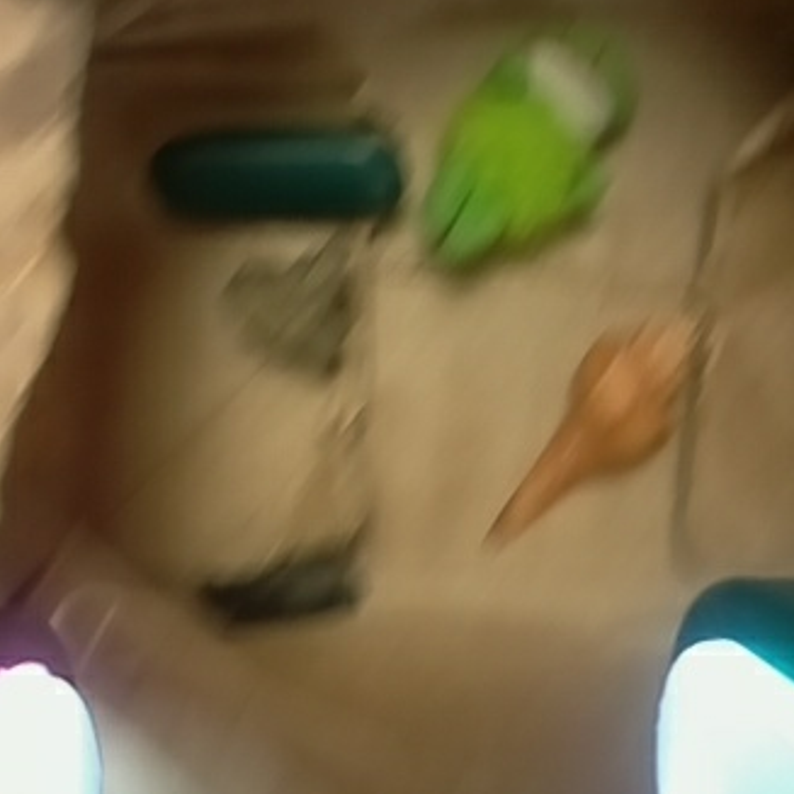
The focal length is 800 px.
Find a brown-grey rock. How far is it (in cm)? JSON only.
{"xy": [297, 302], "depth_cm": 21.5}
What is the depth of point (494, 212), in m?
0.217
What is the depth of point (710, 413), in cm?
23.9
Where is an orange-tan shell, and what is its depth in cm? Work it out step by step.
Pixel: (613, 421)
Opposite edges: (564, 417), (645, 462)
Span in the image = sqrt((645 - 564)^2 + (462 - 417)^2) = 93 px
True span: about 2.7 cm
Distance from the camera = focal length * true span / span in the image = 800 * 2.7 / 93 = 23.2 cm
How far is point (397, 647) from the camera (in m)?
0.241
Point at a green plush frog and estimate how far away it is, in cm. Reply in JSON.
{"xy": [518, 144], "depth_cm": 21.4}
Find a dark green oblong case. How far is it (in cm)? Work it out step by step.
Pixel: (278, 173)
Opposite edges: (151, 182), (401, 169)
Span in the image = sqrt((401 - 151)^2 + (182 - 169)^2) = 250 px
True span: about 7.1 cm
Distance from the camera = focal length * true span / span in the image = 800 * 7.1 / 250 = 22.7 cm
